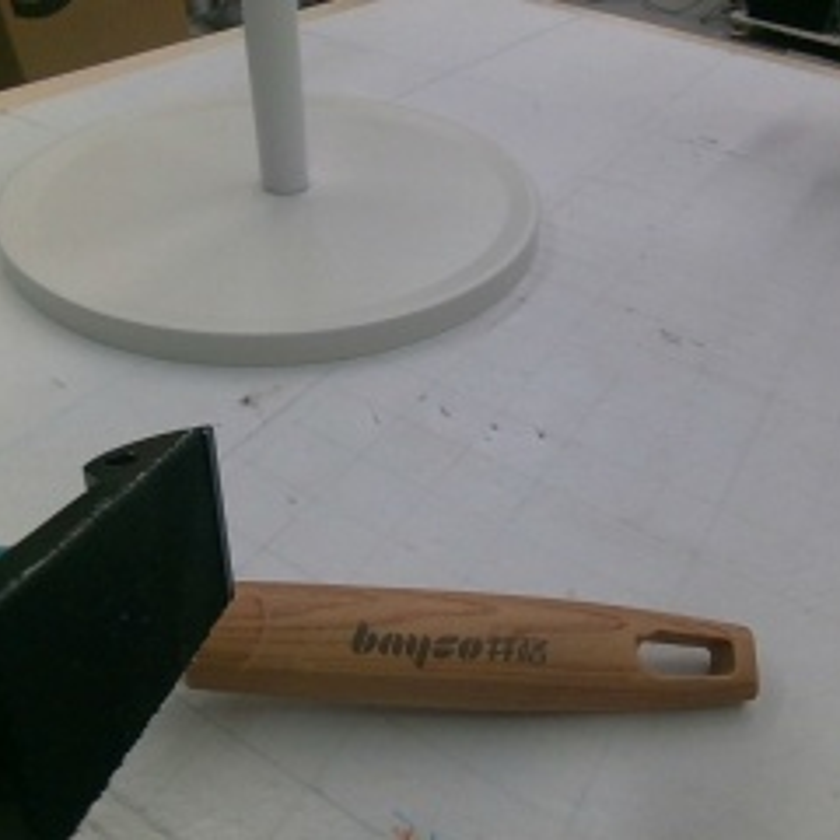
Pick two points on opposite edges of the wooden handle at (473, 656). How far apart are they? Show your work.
True size ≈ 2.2 cm
Edges: (470, 707), (477, 595)
Size in pixels = √((477 − 470)² + (707 − 595)²) = 112 px
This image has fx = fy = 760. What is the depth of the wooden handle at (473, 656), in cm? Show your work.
Distance = focal length × true size / size in pixels = 760 × 2.2 / 112 = 14.9 cm
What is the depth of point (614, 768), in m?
0.155
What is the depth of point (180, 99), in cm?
39.6
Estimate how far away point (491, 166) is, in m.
0.345
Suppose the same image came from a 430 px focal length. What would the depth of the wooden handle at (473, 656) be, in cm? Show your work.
Distance = focal length × true size / size in pixels = 430 × 2.2 / 112 = 8.4 cm
